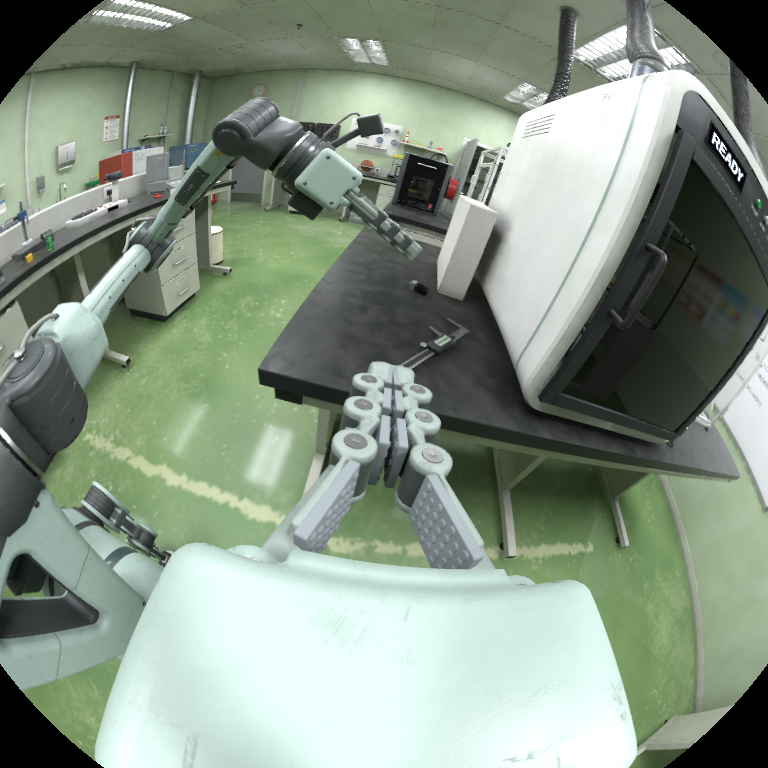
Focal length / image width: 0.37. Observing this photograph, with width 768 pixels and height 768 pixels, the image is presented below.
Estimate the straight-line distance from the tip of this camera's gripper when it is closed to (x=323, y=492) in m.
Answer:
0.09

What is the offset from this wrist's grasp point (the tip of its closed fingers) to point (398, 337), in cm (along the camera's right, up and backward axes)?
(2.3, 8.7, -34.4)

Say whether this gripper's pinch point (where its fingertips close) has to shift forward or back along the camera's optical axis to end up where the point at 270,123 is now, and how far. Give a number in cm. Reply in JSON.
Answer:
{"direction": "forward", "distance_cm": 3.9}

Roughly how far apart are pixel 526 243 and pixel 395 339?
314 mm

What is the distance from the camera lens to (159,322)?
5.379ft

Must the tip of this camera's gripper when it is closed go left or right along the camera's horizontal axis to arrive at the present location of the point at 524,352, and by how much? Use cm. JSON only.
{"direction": "right", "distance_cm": 21.5}

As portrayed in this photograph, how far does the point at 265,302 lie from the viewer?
207.5cm

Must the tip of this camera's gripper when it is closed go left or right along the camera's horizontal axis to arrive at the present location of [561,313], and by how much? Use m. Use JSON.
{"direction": "right", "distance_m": 0.234}

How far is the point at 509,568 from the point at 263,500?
114.4 centimetres

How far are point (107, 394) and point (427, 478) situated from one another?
6.361 feet

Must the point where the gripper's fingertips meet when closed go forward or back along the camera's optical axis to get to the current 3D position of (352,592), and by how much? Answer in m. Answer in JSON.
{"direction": "back", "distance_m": 0.114}

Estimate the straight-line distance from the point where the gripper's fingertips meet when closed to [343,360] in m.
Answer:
0.28

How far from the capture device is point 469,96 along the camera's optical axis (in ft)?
9.55

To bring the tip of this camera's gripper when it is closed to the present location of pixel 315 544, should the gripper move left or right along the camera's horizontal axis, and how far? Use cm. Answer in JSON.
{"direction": "left", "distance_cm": 1.9}

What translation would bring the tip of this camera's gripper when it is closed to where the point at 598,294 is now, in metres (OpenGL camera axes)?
(0.263, 0.117, -0.123)

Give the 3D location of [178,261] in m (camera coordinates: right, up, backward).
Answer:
(-1.447, 0.863, -1.525)

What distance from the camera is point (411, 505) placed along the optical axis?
9.4 centimetres

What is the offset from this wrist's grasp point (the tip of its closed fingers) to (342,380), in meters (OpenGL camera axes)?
(-0.059, 0.011, -0.239)

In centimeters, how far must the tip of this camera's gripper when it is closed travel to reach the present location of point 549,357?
30.2

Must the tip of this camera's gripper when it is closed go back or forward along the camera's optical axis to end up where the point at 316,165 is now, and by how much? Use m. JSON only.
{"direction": "forward", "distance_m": 0.059}
